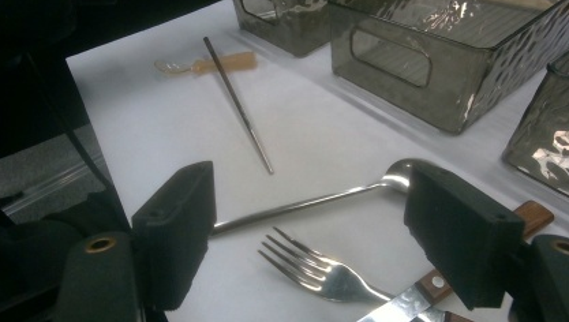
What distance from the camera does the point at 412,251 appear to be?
0.184 metres

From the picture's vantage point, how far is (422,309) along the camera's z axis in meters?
0.154

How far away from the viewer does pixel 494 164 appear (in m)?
0.218

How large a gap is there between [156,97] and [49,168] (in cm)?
125.0

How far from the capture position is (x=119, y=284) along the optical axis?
5.3cm

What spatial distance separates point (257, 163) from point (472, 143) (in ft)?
0.572

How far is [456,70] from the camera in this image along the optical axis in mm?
206

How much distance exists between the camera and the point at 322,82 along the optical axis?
0.319m

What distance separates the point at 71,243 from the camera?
0.860 feet

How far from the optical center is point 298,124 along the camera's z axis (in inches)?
10.97

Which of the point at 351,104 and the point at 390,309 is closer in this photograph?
the point at 390,309

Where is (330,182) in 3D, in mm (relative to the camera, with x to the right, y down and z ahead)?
(36, 16, 229)

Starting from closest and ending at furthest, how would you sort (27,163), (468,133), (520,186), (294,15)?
(520,186) → (468,133) → (294,15) → (27,163)

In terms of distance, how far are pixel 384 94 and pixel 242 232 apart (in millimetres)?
180

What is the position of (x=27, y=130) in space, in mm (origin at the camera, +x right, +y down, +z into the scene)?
(-1050, -126, 1201)

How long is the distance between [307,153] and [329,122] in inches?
1.70

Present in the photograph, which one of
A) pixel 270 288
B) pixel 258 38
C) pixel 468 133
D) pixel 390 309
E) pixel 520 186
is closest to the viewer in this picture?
pixel 390 309

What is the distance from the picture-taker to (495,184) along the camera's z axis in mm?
207

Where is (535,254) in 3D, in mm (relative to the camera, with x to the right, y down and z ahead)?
(52, 19, 61)

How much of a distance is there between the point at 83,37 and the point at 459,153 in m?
1.268

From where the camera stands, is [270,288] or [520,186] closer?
[270,288]

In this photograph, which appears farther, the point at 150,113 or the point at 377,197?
the point at 150,113

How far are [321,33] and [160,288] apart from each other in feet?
1.136
